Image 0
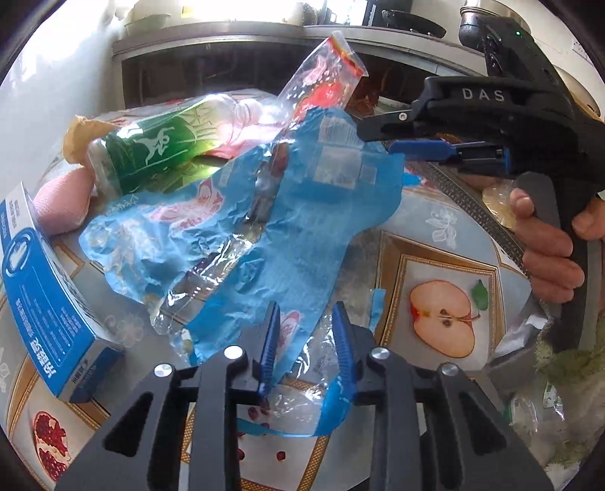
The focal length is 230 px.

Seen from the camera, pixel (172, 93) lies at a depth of 1.042 m.
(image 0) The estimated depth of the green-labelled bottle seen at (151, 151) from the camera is 0.159 m.
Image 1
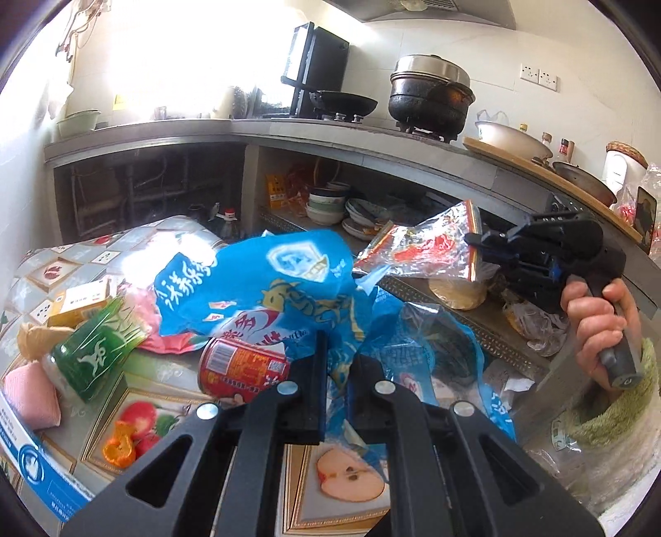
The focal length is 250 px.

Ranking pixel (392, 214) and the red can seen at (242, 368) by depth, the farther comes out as pixel (392, 214).
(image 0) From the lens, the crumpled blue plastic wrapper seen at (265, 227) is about 0.158 m away.
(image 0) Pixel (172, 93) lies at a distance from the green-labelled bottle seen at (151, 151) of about 1.461 m.
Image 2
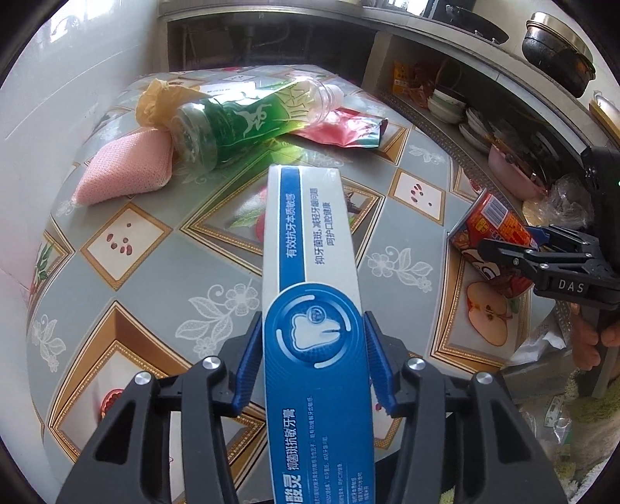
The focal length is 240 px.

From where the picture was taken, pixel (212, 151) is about 0.168 m away.
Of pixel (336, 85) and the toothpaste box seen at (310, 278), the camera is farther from pixel (336, 85).
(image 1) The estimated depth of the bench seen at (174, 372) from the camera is 0.234 m.
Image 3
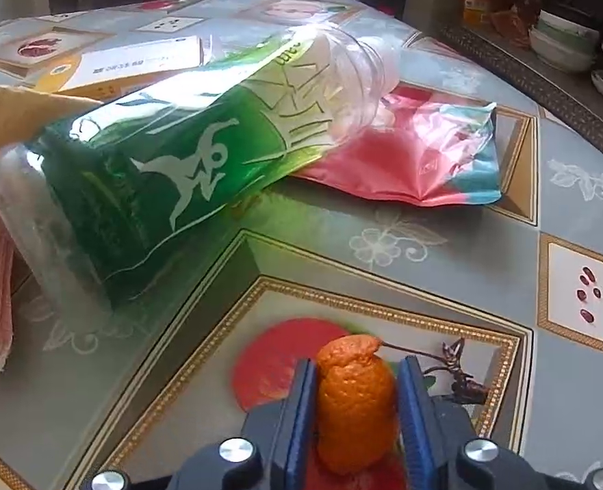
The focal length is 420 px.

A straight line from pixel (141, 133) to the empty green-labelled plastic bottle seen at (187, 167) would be 0.019 m long.
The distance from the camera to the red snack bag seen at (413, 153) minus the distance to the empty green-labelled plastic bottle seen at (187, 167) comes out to 0.095 m.
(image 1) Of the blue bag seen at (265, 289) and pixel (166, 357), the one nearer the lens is the blue bag seen at (265, 289).
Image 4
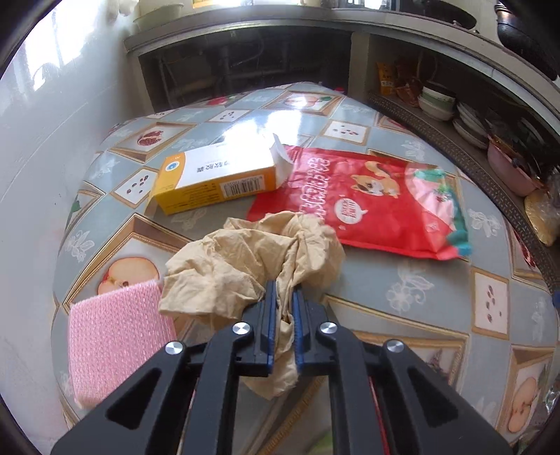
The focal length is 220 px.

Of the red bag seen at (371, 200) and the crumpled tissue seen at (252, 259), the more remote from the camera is the red bag.
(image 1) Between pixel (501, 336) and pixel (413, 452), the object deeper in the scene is pixel (501, 336).
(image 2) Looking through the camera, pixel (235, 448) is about 0.095 m away.
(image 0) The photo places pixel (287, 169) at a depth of 0.150 m.
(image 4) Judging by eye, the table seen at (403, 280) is 0.144 m from the camera.
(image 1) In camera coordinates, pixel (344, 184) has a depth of 1.323 m.
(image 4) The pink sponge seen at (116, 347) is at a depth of 0.088 m.
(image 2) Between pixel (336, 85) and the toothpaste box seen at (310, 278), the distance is 0.495 m.
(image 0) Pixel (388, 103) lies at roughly 0.747 m from the camera.
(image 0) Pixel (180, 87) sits 1.037 m from the camera.
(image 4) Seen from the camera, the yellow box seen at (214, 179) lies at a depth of 0.171 m.
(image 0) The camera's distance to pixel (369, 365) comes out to 0.073 m.
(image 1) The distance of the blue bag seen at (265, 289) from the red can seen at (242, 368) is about 0.138 m.
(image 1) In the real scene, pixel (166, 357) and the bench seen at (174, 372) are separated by 0.026 m, point to point.
